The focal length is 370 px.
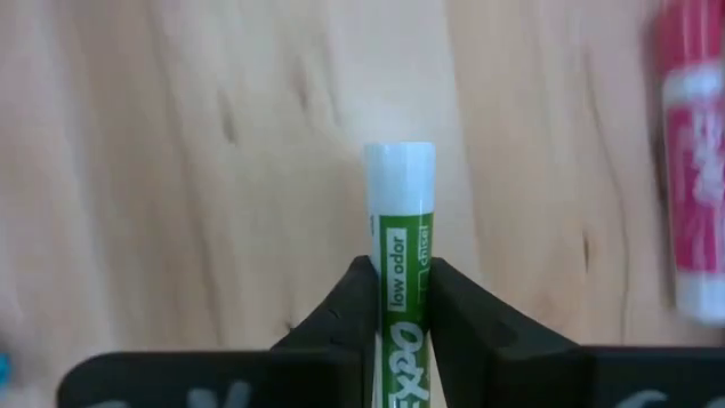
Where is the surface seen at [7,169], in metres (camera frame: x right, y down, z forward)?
(-0.114, -0.011, 0.119)

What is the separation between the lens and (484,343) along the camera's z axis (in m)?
0.061

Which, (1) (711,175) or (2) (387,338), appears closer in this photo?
(2) (387,338)

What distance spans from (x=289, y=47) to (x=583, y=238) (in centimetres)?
13.1

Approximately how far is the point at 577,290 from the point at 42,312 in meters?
0.193

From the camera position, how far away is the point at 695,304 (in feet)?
0.466

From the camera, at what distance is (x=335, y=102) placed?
0.426ft

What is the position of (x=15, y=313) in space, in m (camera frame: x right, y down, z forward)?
(-0.114, 0.036, 0.121)

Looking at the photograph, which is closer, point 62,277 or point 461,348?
point 461,348

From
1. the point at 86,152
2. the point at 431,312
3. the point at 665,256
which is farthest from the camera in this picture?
the point at 665,256

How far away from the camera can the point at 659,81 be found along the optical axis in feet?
0.472

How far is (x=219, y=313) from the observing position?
129mm

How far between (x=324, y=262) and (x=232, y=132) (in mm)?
55

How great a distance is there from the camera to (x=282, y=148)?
0.422 feet

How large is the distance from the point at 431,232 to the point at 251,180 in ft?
0.221

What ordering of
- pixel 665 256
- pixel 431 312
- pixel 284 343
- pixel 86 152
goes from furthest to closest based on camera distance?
pixel 665 256
pixel 86 152
pixel 431 312
pixel 284 343

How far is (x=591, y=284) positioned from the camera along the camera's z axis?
0.146 m

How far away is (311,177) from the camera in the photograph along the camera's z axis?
0.130 m

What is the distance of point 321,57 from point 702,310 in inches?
6.76

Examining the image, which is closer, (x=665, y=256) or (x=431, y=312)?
(x=431, y=312)

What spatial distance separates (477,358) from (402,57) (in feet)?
0.341

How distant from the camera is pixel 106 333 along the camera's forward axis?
0.411 feet

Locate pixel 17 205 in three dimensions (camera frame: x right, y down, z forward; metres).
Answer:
(-0.112, 0.000, 0.120)
